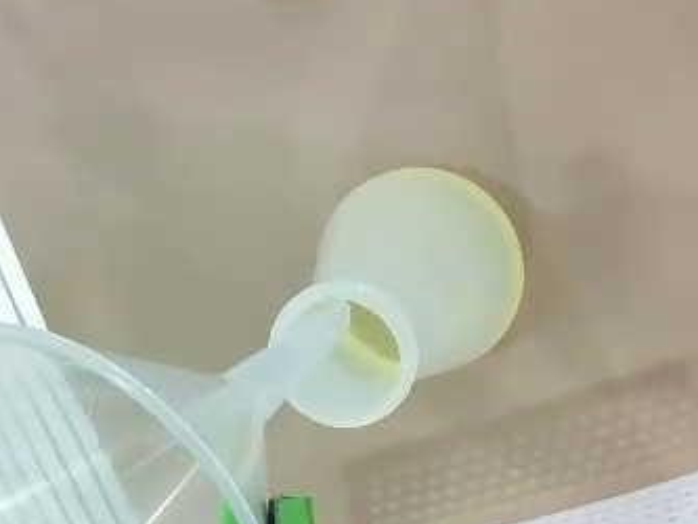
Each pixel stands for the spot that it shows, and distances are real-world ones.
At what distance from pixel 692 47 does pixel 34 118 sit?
37.4cm

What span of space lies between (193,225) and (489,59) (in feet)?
0.608

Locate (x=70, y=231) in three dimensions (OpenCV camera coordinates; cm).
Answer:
(-17.0, -2.1, 44.5)

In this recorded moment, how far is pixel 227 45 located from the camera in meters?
0.400

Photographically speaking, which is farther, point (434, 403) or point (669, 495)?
point (434, 403)

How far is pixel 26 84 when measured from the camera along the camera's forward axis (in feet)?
1.429

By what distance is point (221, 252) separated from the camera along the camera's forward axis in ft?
1.387

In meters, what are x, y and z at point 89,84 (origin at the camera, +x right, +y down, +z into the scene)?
(-0.150, -0.108, 0.424)

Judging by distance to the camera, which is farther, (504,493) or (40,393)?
(504,493)

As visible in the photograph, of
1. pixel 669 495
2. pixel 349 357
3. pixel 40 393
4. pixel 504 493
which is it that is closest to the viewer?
pixel 40 393

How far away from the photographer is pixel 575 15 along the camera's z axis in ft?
1.156

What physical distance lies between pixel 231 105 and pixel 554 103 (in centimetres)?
16.9

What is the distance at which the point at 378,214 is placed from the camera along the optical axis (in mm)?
373

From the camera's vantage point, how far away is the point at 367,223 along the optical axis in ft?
1.222

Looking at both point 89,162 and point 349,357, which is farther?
point 89,162

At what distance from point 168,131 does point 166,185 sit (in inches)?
1.23

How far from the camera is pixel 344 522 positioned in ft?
1.419

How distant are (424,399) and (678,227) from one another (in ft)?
0.533

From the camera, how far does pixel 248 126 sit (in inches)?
15.95

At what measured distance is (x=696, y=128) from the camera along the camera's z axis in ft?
1.138

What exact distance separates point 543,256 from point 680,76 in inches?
4.54

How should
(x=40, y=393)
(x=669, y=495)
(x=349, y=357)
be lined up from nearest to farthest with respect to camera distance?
(x=40, y=393), (x=349, y=357), (x=669, y=495)

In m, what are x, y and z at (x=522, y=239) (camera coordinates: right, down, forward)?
(0.088, -0.012, 0.380)
